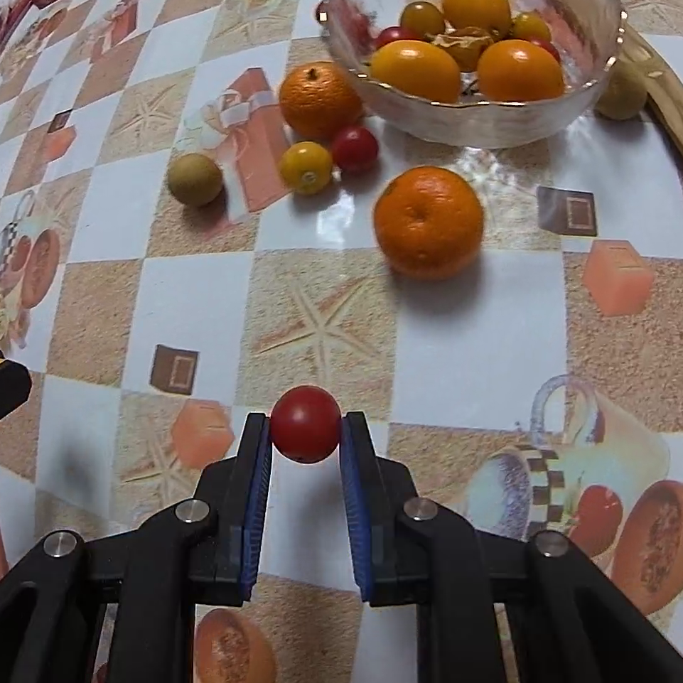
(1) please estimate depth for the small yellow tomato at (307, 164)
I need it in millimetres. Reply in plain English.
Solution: The distance between the lens and the small yellow tomato at (307, 164) is 165 millimetres.
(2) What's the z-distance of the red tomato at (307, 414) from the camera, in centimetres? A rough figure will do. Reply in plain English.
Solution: The red tomato at (307, 414) lies at roughly 11 centimetres from the camera.
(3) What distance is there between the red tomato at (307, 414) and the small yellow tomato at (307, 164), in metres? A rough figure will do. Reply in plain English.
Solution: As the crow flies, the red tomato at (307, 414) to the small yellow tomato at (307, 164) is 0.10 metres.
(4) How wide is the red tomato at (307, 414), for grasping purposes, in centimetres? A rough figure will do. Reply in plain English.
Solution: The true width of the red tomato at (307, 414) is 2 centimetres.
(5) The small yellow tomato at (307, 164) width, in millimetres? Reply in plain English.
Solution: Measured across, the small yellow tomato at (307, 164) comes to 21 millimetres.
